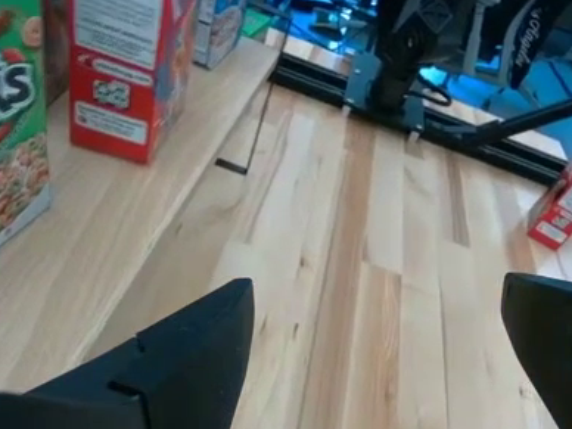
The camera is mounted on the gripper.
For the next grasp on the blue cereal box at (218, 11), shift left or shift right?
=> left
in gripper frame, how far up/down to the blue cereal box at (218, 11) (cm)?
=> 7.7 up
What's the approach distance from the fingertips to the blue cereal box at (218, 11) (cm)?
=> 27.4
